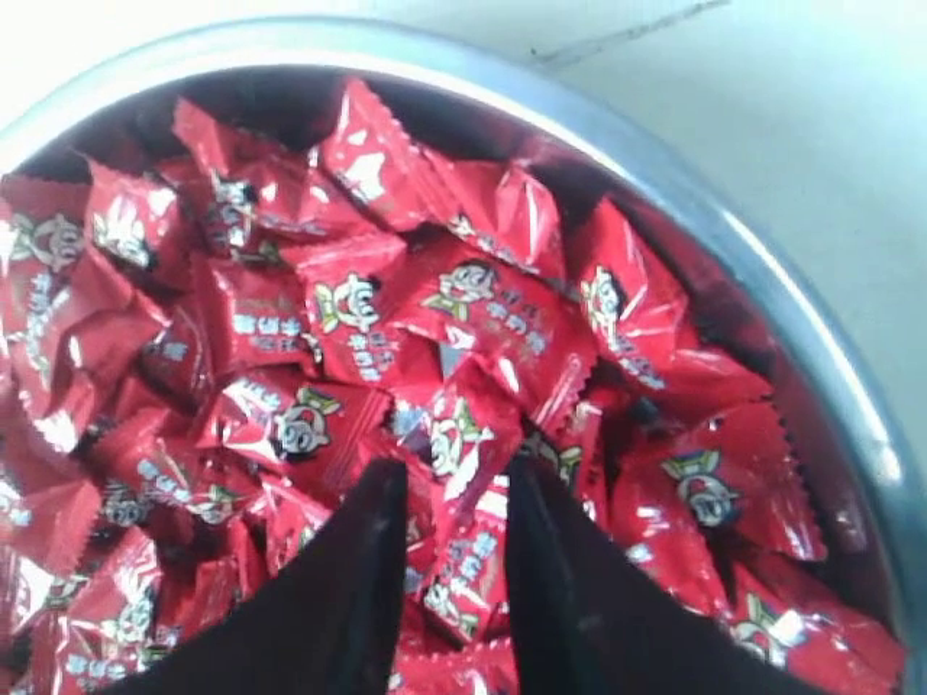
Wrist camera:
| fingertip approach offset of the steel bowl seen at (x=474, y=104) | 2.4 cm. |
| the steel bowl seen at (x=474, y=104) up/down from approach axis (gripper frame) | Up 6.3 cm. |
